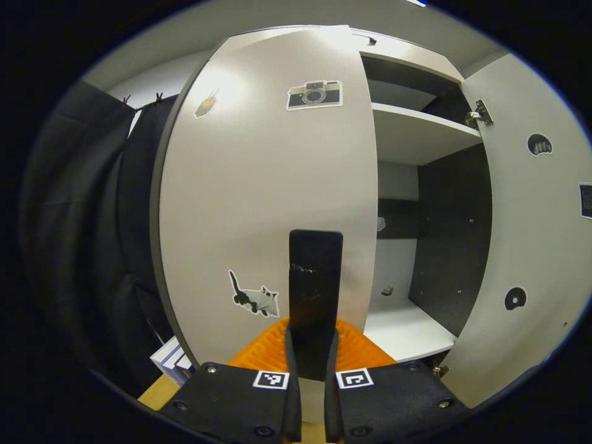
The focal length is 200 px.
closer one (the spot at 451,132, the spot at 357,161): the spot at 357,161
far object the spot at 221,356 vs the spot at 333,258: the spot at 221,356
farther target (the spot at 338,367, the spot at 274,202): the spot at 274,202
lens-to-spot at 237,145 distance: 0.120 m
